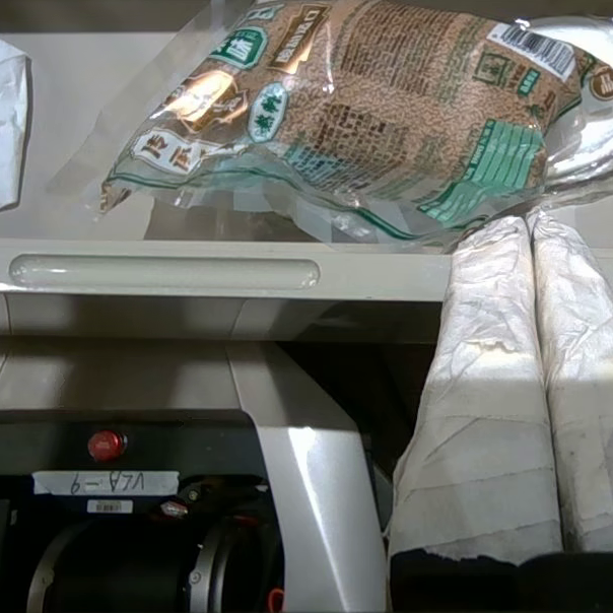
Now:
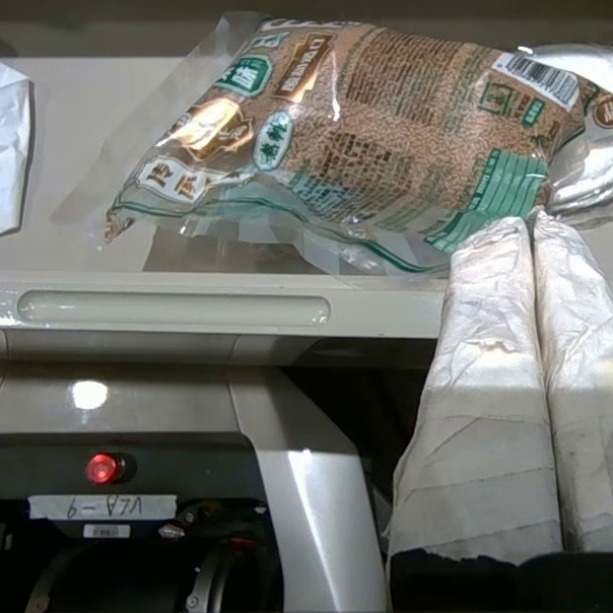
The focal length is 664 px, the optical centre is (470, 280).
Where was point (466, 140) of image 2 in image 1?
[460, 111]
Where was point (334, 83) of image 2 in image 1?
[328, 55]
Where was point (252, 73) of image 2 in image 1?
[246, 45]
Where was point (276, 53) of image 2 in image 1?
[271, 25]
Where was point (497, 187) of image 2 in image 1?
[492, 157]
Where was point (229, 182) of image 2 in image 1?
[224, 153]
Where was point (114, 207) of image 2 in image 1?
[109, 178]
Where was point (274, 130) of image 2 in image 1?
[268, 101]
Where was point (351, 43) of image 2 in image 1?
[346, 13]
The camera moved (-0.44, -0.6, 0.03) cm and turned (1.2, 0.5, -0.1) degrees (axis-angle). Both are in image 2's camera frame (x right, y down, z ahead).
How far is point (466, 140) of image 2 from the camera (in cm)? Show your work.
Same point in image 1: (460, 111)
Lens distortion: small
Without the rotation = (460, 111) rotated by (-1.2, -0.5, 0.1) degrees = (455, 126)
Disparity in y = 126 − 140 = -14 px
Pixels from centre = 126 − 280 = -154 px
Depth = (focal length × move down − pixels from centre × move ahead) ÷ disparity = (664 × (-0.6) − (-154) × 0.03) ÷ (-14) = (-398.4 − (-4.62)) ÷ (-14) = -393.78 ÷ (-14) = 28.1 cm
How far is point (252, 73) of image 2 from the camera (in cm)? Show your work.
Same point in image 1: (246, 45)
Lens distortion: small
Without the rotation = (246, 45) rotated by (-1.2, -0.5, 0.1) degrees = (242, 59)
Disparity in y = 59 − 73 = -14 px
Pixels from centre = 59 − 280 = -221 px
Depth = (focal length × move down − pixels from centre × move ahead) ÷ disparity = (664 × (-0.6) − (-221) × 0.03) ÷ (-14) = (-398.4 − (-6.63)) ÷ (-14) = -391.77 ÷ (-14) = 28.0 cm
